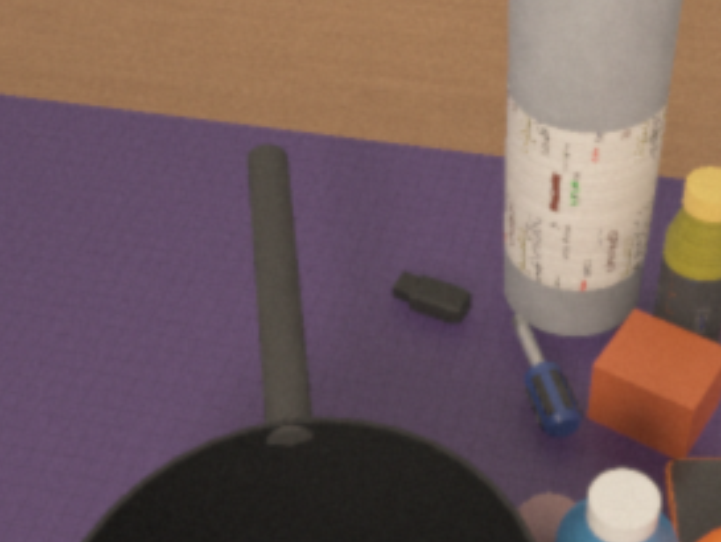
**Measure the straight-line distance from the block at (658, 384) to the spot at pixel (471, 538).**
14.9 centimetres.

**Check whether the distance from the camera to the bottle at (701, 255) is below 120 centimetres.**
Yep.

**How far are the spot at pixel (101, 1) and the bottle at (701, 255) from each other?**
188.1 centimetres.

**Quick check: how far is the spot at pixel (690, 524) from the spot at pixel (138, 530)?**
28.0 centimetres.

